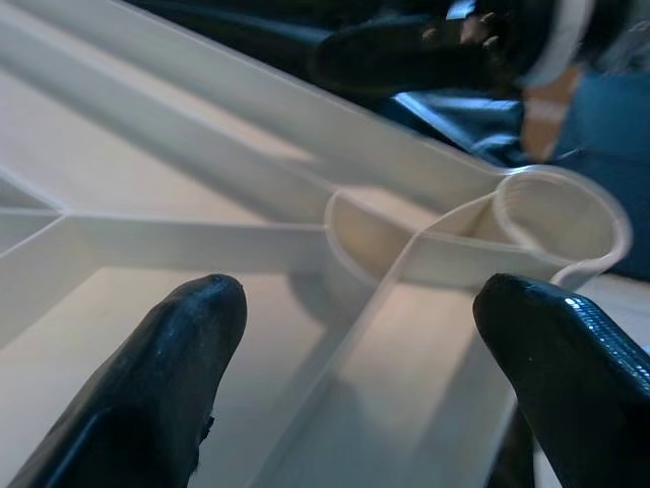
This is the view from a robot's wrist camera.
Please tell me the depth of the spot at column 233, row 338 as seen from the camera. Around 9.7 cm.
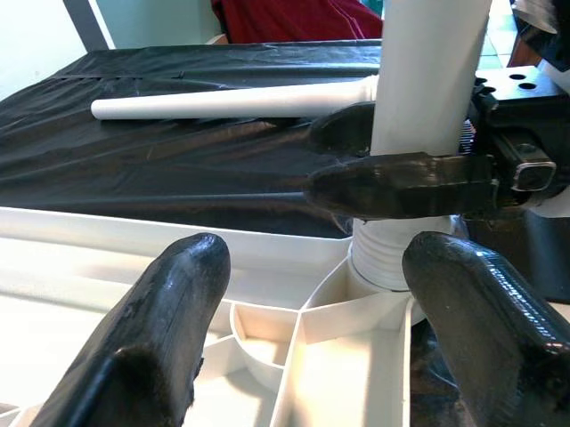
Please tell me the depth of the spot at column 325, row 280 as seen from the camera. Around 20.6 cm.
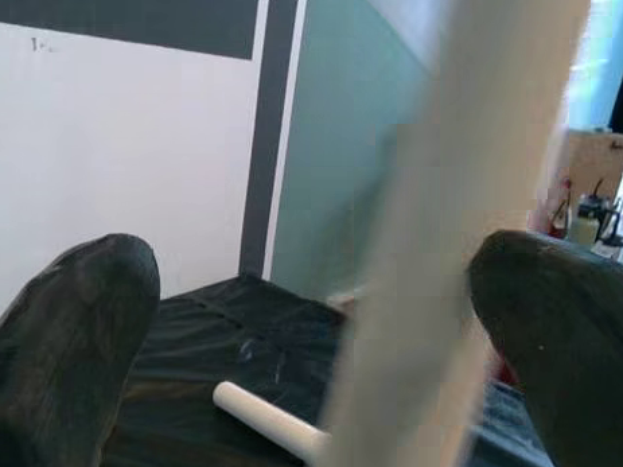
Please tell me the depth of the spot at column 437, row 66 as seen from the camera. Around 10.4 cm.
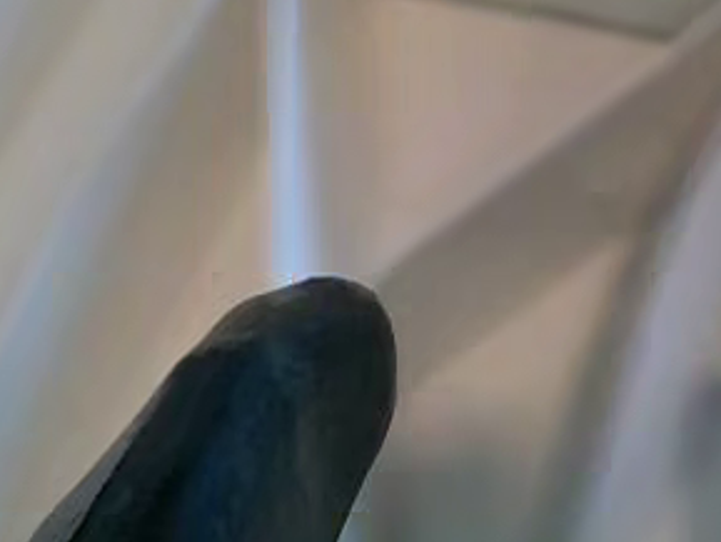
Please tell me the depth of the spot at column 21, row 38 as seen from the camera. Around 19.4 cm.
